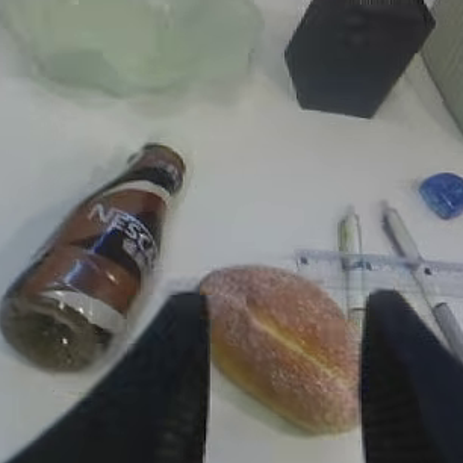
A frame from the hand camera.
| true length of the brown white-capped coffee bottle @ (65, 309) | 15 cm |
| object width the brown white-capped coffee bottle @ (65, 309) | 5 cm |
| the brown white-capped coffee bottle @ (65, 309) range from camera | 36 cm |
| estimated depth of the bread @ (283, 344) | 39 cm |
